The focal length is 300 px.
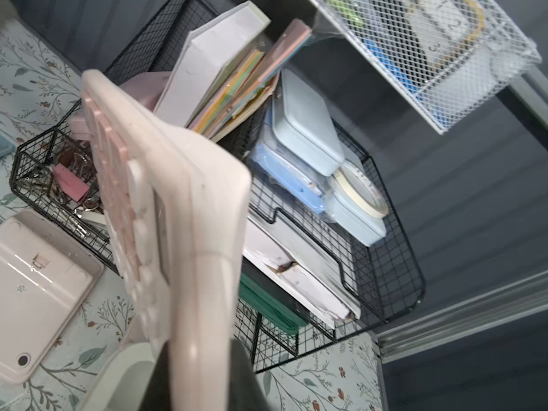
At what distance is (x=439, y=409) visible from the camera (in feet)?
2.158

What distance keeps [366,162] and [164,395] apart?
550 mm

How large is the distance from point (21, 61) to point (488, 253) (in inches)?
34.95

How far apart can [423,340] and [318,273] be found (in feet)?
1.623

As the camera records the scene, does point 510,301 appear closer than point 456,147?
No

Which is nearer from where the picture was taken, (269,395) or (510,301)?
(269,395)

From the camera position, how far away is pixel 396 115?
0.538 m

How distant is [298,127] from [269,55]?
83 mm

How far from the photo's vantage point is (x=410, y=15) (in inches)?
14.03

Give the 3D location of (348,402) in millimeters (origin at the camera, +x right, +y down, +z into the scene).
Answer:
(116, 310, 571)

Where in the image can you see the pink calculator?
(189, 223)

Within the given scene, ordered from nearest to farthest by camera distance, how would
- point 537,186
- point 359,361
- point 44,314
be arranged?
point 44,314, point 537,186, point 359,361

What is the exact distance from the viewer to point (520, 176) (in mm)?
567

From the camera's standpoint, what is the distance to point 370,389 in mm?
636

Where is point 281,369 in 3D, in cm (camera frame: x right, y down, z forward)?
(0.4, 23.6, 49.4)

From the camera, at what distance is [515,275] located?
658 mm

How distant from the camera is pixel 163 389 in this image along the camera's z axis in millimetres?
67

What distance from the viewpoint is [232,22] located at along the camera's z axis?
0.335 m
